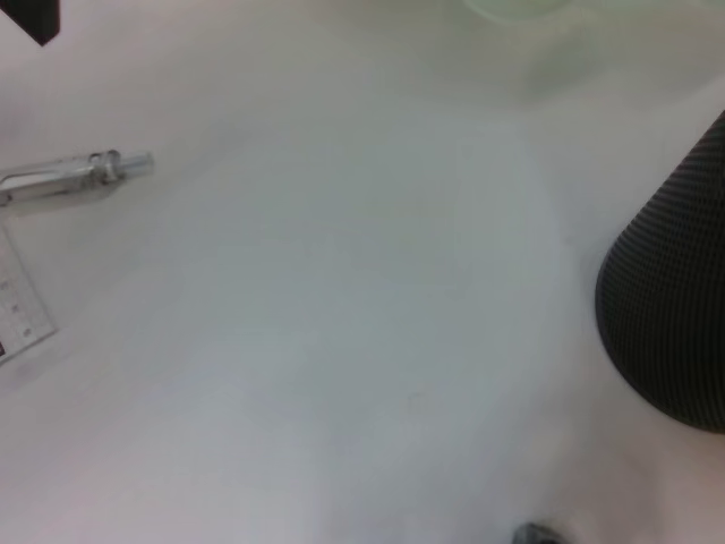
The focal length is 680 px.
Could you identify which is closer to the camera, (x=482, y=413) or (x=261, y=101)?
(x=482, y=413)

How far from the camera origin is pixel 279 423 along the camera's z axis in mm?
221

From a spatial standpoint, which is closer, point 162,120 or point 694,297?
point 694,297

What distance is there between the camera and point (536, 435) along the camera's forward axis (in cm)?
21.7

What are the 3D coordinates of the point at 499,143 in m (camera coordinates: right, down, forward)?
(0.047, -0.048, 0.251)

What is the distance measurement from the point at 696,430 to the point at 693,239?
8.6 cm

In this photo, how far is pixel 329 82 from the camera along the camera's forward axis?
262 mm

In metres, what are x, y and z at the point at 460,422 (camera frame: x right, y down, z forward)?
(0.029, 0.047, 0.219)

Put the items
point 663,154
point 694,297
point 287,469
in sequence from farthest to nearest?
1. point 663,154
2. point 287,469
3. point 694,297

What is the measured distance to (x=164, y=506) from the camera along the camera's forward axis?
0.700 ft

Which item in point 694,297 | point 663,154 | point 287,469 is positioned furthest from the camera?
point 663,154

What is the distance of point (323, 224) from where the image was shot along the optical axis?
243 millimetres

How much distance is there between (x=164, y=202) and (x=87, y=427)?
0.266 ft

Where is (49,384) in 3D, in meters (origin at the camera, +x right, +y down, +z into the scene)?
(-0.105, 0.036, 0.227)

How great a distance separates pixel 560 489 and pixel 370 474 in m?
0.058

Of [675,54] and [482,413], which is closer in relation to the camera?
[482,413]

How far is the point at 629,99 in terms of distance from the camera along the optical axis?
255 millimetres

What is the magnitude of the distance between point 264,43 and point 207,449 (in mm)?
154

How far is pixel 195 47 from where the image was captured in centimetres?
26.9

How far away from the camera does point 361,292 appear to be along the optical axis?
23.4 cm

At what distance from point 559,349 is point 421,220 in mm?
64

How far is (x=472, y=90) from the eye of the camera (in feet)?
0.850

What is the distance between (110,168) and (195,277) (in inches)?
1.97
